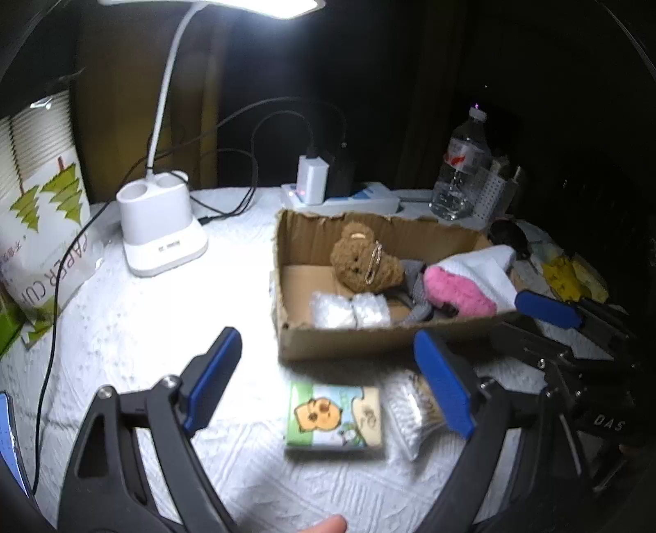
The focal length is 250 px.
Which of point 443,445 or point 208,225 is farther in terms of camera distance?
point 208,225

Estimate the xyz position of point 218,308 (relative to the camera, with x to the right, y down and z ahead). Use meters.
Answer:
(-0.100, 0.041, 0.217)

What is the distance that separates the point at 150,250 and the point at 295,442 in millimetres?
245

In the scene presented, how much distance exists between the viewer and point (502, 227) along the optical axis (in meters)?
0.385

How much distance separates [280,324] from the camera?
0.150m

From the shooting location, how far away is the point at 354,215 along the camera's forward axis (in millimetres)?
247

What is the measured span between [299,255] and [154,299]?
0.520 feet

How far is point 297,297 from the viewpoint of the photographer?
23.8cm

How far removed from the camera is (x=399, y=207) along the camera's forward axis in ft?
1.463

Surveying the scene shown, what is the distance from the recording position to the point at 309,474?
0.414ft

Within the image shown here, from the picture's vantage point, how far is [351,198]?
1.225ft

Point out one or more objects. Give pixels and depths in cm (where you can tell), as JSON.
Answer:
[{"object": "cartoon tissue pack", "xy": [336, 416], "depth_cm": 14.1}, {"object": "brown plush bear", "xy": [363, 263], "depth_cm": 23.6}, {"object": "white cloth", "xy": [484, 267], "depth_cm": 24.4}, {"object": "white desk lamp", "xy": [158, 230], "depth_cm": 24.3}, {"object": "water bottle", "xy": [461, 164]}, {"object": "paper cup bag", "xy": [41, 230]}]

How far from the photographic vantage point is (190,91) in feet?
1.023

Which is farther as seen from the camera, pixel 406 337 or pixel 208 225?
pixel 208 225

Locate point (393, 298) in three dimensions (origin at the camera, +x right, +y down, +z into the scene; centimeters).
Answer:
(7.2, 3.7, 26.0)

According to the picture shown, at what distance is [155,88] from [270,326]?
1.302ft

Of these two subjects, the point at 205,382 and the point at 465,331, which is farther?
the point at 465,331

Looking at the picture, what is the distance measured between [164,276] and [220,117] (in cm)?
34.0
